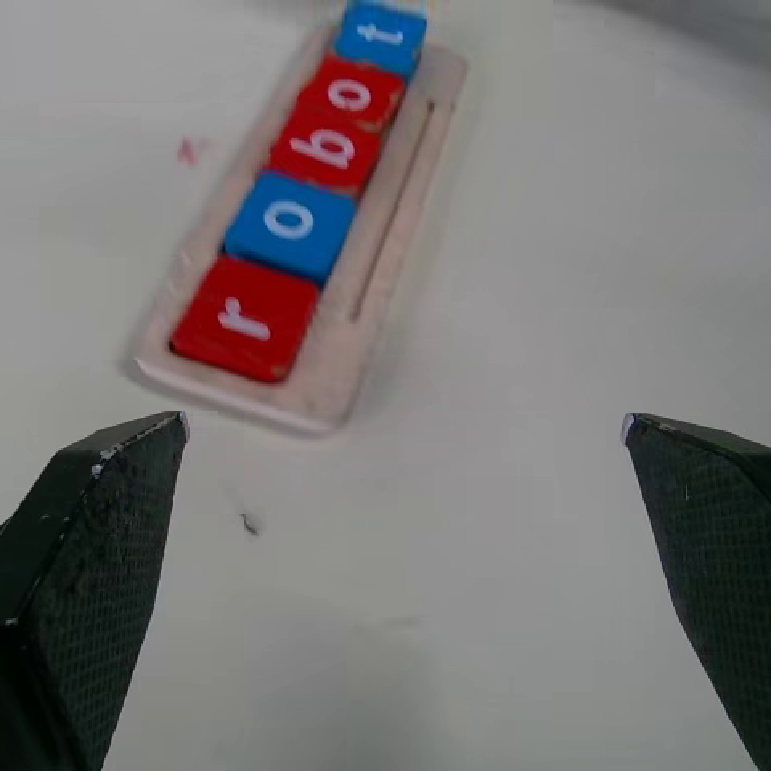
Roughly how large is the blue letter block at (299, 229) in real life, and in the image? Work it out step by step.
Actual size ≈ 3.1 cm
Edges: (241, 209), (342, 244)
Apparent size = sqrt((342 - 241)^2 + (244 - 209)^2) = 107 px
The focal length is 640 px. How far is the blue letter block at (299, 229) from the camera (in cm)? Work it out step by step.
Distance = focal length * actual size / apparent size = 640 * 3.1 / 107 = 18.5 cm
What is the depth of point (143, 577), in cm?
8.2
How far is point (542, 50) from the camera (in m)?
0.253
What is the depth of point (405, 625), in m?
0.139
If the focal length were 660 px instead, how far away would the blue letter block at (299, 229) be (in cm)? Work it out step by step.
Distance = focal length * actual size / apparent size = 660 * 3.1 / 107 = 19.1 cm
